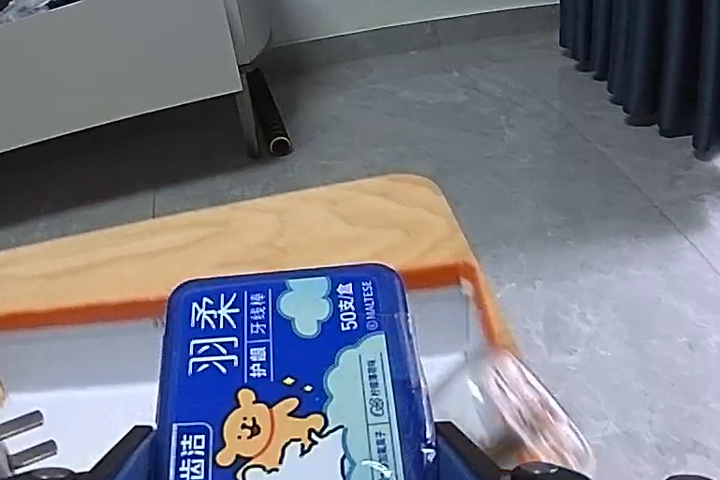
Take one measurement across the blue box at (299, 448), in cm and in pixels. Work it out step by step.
True size ≈ 5.2 cm
Endpoints: (155, 455), (434, 443)
Size in the image = √((434 − 155)² + (455 − 443)²) = 279 px
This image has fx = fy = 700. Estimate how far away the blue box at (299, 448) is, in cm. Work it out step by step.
Distance = focal length × true size / size in the image = 700 × 5.2 / 279 = 13.0 cm
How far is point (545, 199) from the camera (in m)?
1.05
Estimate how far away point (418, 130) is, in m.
1.29
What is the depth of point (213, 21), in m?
1.01
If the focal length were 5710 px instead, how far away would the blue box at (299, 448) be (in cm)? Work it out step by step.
Distance = focal length × true size / size in the image = 5710 × 5.2 / 279 = 106.4 cm
